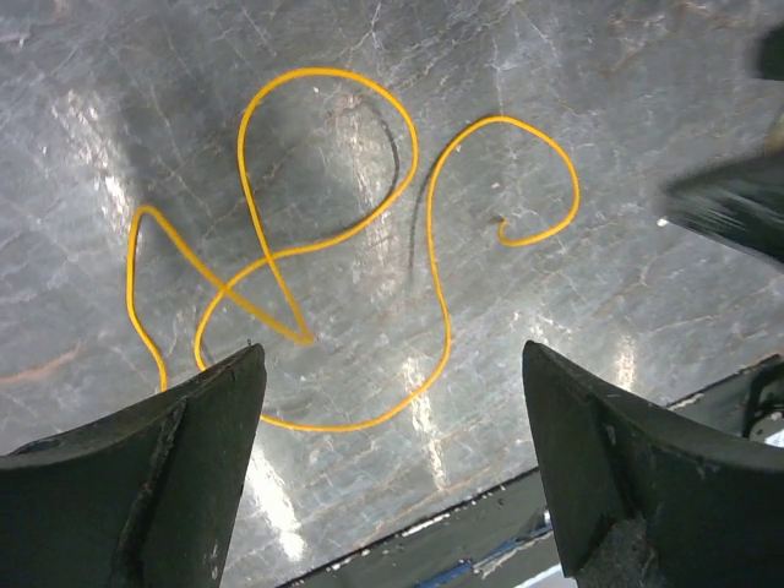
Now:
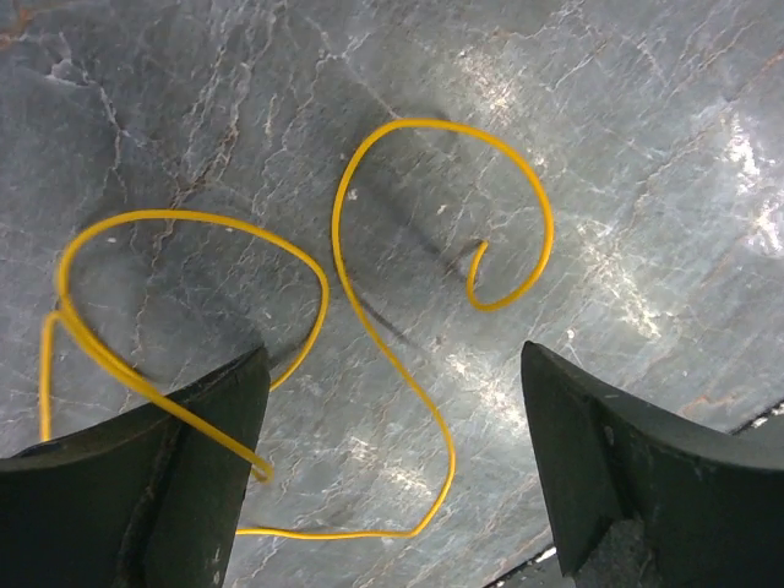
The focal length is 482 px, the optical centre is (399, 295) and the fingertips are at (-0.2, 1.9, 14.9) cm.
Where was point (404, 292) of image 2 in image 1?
[449, 229]
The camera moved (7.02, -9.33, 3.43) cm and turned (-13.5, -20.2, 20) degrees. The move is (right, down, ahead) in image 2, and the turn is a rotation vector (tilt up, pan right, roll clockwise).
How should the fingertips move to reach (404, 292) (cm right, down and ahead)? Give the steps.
In image 1: (449, 229)
Lens distortion: small
Corrected for the turn = (449, 229) rotated by (13.5, 20.2, -20) degrees = (589, 46)
Parallax in y = 46 − 292 = -246 px
Pixels from centre = 46 − 295 = -249 px
Depth = (focal length × move down − pixels from centre × move ahead) ÷ parallax = (482 × (-9.33) − (-249) × 3.43) ÷ (-246) = (-4497.06 − (-854.07)) ÷ (-246) = -3642.99 ÷ (-246) = 14.8 cm
Right of the camera = (x − centre x) × depth ÷ focal length = (404 − 399) × 14.8 ÷ 482 = 0.2 cm
Down from the camera = (y − centre y) × depth ÷ focal length = (292 − 295) × 14.8 ÷ 482 = -0.1 cm
Offset = (right, down, depth) − fingertips = (0.2, -0.1, 14.8) − (-0.2, 1.9, 14.9) = (0.4, -2.0, -0.1) cm
Would the fingertips close on that exact spot? maybe
